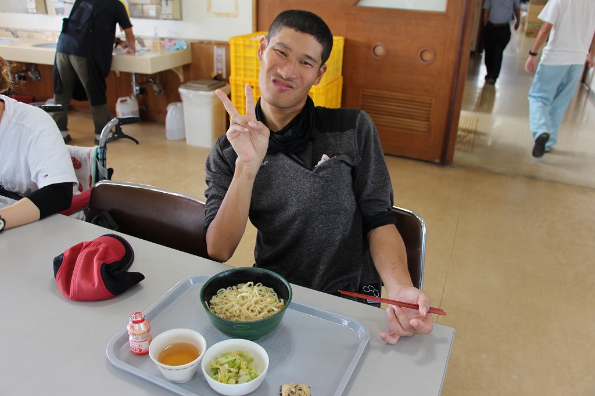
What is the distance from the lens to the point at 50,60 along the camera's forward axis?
4078 mm

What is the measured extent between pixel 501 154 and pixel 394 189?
4.79 feet

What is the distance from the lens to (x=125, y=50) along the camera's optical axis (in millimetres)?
4172

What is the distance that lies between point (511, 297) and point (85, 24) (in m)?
3.67

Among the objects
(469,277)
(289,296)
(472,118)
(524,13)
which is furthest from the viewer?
(524,13)

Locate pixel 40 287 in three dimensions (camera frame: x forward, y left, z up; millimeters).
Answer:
(1099, 611, -214)

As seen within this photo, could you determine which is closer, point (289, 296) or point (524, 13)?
point (289, 296)

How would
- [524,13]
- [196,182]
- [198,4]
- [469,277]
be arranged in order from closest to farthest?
[469,277] → [196,182] → [198,4] → [524,13]

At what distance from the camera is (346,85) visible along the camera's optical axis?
395 centimetres

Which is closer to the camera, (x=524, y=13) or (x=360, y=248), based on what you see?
(x=360, y=248)

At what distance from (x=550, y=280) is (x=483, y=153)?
2006mm

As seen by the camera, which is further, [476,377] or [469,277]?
[469,277]

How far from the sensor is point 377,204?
53.0 inches

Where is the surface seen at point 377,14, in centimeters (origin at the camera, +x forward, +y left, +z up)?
(365, -64, 145)

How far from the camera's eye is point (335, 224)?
1.34 metres

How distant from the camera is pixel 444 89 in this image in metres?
3.66

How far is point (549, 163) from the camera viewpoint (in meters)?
3.99

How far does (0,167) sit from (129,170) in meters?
2.00

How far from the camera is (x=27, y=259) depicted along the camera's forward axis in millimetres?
1204

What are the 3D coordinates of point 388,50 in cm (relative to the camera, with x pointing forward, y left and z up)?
(371, -73, 119)

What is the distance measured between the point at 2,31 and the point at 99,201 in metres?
4.45

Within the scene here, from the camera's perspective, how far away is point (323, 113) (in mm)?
1403

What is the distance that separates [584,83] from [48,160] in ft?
27.9
